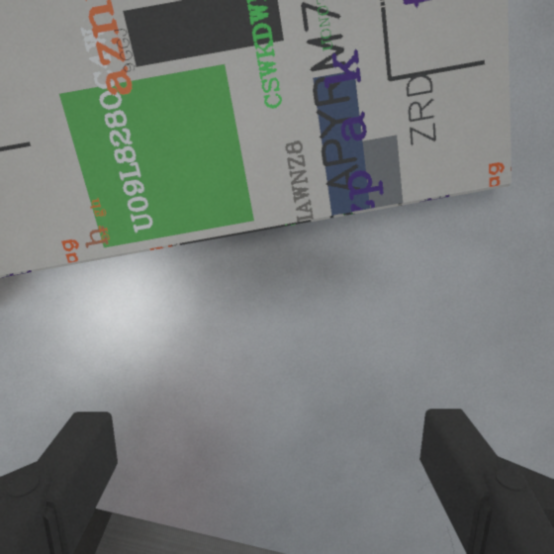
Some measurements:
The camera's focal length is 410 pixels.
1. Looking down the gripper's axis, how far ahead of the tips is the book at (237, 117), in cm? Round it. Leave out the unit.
6
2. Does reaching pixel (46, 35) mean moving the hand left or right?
left
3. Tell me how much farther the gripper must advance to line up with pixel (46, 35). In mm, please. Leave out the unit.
61
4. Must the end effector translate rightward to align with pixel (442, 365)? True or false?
true
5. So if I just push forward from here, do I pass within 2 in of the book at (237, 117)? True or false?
false
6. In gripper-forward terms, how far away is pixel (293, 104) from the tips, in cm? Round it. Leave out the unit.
6
